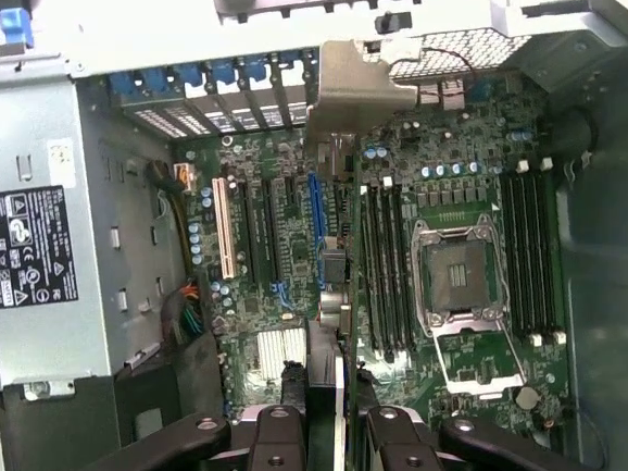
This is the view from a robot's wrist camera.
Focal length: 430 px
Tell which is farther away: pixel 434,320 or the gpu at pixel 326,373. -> Pixel 434,320 is deeper.
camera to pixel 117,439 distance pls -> Somewhere near 0.230 meters.
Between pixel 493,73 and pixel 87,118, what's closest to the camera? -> Pixel 87,118, by the look of it.
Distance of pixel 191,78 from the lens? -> Its depth is about 0.257 meters.
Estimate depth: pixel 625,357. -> Close to 0.305 meters.
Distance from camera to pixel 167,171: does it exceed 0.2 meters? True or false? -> True.
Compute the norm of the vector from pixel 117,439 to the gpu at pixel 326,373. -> About 0.164 meters.
